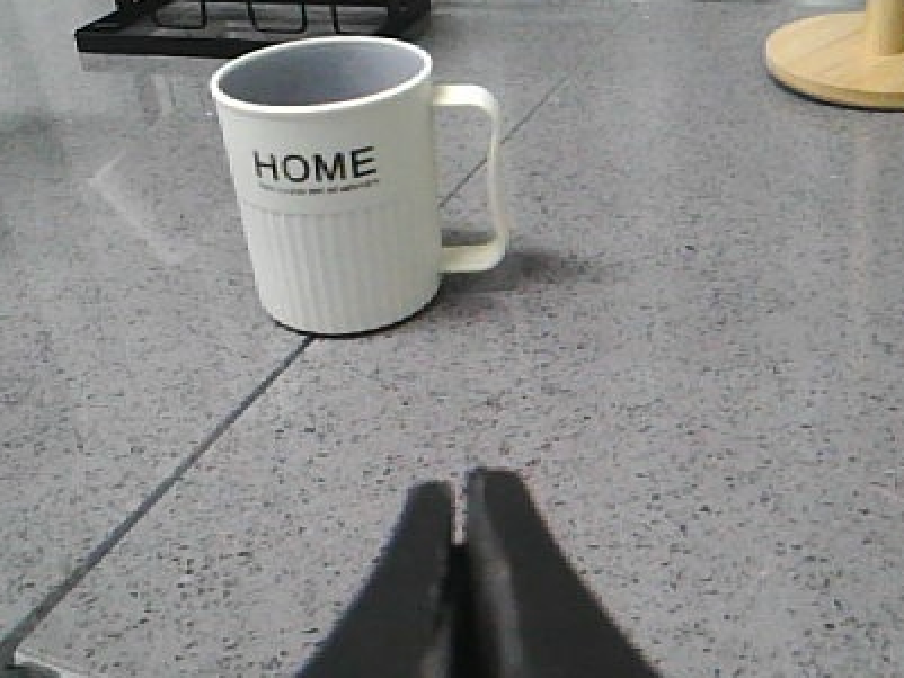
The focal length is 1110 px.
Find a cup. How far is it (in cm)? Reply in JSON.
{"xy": [325, 118], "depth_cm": 38.3}
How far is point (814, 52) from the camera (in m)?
0.631
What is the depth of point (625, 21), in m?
0.747
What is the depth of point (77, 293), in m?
0.482
